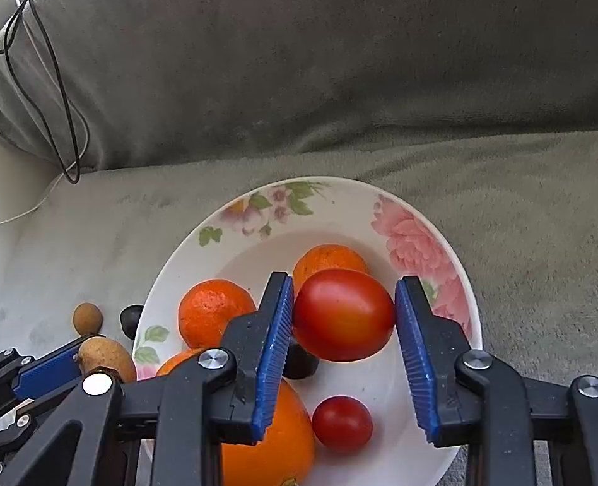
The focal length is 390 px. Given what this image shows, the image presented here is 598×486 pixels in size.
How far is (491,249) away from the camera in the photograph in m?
0.168

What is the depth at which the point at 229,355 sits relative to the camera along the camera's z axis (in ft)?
0.278

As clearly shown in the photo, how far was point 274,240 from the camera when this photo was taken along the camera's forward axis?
0.210 m

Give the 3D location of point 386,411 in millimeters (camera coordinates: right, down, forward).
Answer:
(35, 72, 151)

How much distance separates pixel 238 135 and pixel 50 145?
288 mm

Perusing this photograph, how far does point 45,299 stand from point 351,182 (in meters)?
0.338

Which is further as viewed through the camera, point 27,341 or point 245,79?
point 27,341

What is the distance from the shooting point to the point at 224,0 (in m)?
0.182

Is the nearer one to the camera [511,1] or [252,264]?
[511,1]

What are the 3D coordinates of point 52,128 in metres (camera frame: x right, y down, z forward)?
(-0.288, -0.118, 0.369)

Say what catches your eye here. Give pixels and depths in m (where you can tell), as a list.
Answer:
- plate (438, 469): 0.113 m
- backrest (463, 9): 0.149 m
- small red tomato (342, 423): 0.143 m
- big orange (269, 445)

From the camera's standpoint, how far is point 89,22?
21.4cm

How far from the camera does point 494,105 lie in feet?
0.627

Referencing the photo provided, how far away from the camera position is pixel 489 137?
194mm

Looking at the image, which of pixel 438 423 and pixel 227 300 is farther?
pixel 227 300

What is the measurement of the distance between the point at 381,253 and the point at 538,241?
7.6 cm

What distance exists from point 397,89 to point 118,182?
28.0 centimetres

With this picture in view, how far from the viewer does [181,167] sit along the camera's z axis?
314 mm
